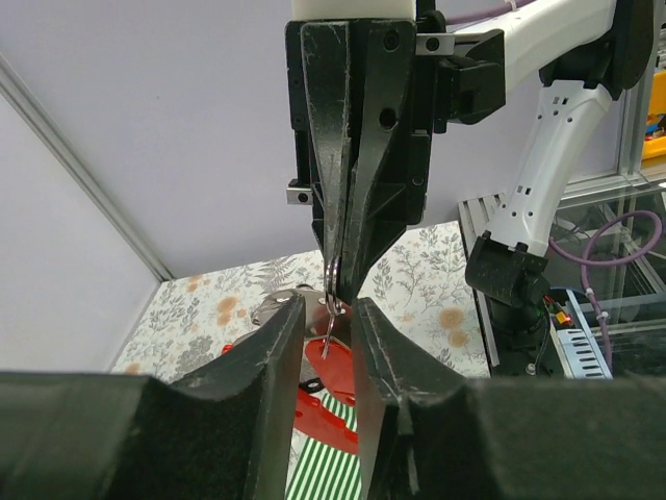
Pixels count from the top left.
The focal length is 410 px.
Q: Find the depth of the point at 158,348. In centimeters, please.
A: 80 centimeters
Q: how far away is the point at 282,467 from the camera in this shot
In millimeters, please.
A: 93 millimeters
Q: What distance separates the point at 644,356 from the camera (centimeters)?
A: 48 centimeters
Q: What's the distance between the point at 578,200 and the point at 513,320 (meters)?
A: 0.33 meters
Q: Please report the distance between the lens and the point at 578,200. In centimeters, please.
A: 72 centimeters
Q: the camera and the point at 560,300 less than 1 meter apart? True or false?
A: true
